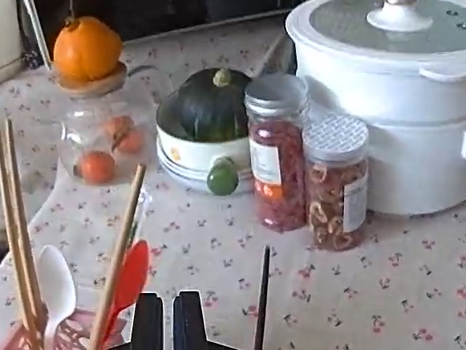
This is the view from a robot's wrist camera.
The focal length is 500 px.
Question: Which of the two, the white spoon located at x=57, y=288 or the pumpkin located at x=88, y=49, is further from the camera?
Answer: the pumpkin

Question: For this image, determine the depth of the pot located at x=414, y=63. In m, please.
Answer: about 0.355 m

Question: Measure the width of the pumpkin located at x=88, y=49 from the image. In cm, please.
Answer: about 7.7 cm

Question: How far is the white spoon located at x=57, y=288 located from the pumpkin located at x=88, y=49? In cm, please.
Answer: about 30.7 cm

